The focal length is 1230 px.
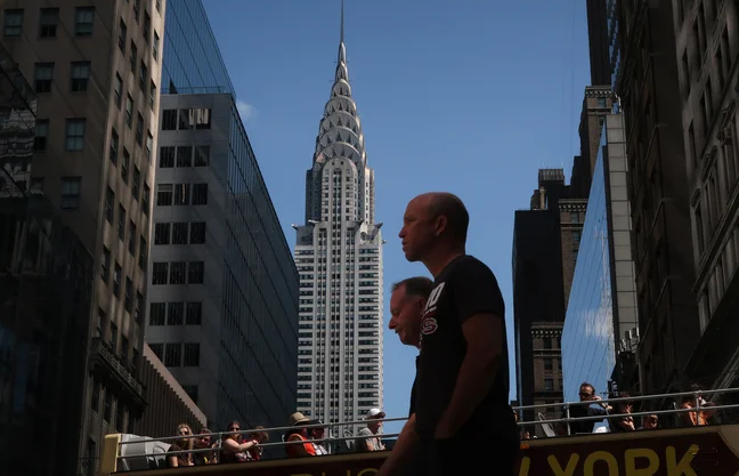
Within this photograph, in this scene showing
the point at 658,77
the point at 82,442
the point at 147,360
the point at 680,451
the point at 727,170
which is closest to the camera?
the point at 680,451

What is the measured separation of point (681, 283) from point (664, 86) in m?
8.84

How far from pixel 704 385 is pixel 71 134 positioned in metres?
39.7

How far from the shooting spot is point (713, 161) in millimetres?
42902

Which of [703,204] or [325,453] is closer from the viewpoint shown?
[325,453]

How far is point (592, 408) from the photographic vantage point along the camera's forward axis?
18.5 meters

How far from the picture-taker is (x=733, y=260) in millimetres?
39347

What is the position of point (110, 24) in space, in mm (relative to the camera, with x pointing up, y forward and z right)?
(12001, 69294, -14602)

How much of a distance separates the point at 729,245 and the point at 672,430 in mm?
23321

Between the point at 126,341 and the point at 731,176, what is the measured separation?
41.0 m

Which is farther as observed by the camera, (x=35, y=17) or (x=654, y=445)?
(x=35, y=17)

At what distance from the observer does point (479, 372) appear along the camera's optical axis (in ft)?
16.6

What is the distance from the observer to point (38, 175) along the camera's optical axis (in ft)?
219

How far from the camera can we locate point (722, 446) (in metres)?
17.8

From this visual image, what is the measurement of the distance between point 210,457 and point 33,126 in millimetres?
33644

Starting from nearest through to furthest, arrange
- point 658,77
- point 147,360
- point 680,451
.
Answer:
1. point 680,451
2. point 658,77
3. point 147,360

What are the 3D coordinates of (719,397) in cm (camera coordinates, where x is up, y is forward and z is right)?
(-462, 3582, 1011)

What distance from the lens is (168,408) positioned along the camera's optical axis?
79.3m

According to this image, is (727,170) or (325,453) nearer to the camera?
(325,453)

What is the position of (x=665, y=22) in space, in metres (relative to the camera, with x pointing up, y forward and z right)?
(9.44, 54.01, 12.96)

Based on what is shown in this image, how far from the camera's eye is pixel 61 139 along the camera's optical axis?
6761 centimetres

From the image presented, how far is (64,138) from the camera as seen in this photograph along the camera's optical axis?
6768 cm

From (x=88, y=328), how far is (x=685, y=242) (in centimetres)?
2957
